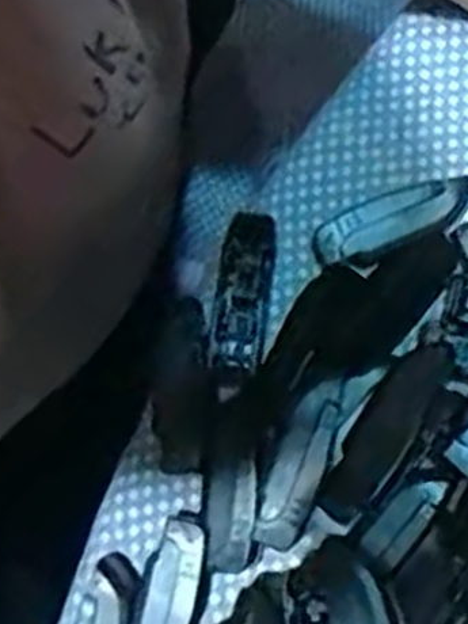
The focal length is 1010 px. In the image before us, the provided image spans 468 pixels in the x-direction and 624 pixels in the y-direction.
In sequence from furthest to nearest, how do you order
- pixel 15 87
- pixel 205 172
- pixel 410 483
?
pixel 205 172, pixel 410 483, pixel 15 87

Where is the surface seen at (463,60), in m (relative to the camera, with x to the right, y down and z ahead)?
(0.080, -0.088, 0.345)

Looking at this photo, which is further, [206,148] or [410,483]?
[206,148]

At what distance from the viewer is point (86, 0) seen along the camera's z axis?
10.72 inches

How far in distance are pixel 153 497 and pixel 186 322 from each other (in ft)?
0.19

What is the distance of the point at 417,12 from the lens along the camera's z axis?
0.35 metres

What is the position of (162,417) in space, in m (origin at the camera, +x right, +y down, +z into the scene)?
(-0.023, 0.034, 0.337)

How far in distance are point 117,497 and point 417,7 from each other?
0.645 feet

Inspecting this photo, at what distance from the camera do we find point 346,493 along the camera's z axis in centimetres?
31.4

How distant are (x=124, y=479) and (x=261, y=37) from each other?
31.9 centimetres

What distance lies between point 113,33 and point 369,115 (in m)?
0.10

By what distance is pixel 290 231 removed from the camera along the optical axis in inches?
13.47

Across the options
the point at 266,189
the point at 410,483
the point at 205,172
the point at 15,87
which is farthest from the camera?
the point at 205,172

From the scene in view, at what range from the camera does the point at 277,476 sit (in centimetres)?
30.1

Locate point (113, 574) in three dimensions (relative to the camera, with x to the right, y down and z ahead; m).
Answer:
(-0.037, 0.081, 0.322)

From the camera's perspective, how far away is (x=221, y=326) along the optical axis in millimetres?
331

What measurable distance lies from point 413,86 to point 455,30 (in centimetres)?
2.5

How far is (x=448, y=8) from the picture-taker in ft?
1.14

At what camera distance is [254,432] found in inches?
13.19

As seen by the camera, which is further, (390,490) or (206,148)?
(206,148)

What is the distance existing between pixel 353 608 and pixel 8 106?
0.17 metres

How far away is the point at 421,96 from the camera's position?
34.4cm

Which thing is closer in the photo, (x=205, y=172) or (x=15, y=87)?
(x=15, y=87)
